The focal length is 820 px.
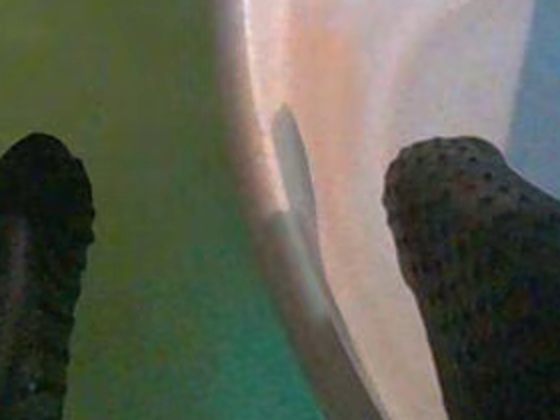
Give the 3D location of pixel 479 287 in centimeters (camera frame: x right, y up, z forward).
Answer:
(1.9, -0.7, 8.1)

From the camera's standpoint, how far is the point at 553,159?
0.502 feet

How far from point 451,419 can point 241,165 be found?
32 mm

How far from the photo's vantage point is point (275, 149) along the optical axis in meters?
0.08

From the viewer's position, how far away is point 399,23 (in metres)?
0.13

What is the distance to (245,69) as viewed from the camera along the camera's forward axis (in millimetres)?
82

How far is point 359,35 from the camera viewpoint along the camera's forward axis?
0.12 metres

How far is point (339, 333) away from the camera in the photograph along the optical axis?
83 millimetres

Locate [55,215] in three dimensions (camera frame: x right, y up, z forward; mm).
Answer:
(-22, -1, 79)

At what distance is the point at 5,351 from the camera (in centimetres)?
6.6

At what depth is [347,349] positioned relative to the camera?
0.08 m

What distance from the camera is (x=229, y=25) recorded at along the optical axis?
0.08 metres

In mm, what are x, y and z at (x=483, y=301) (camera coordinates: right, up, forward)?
(19, -8, 80)
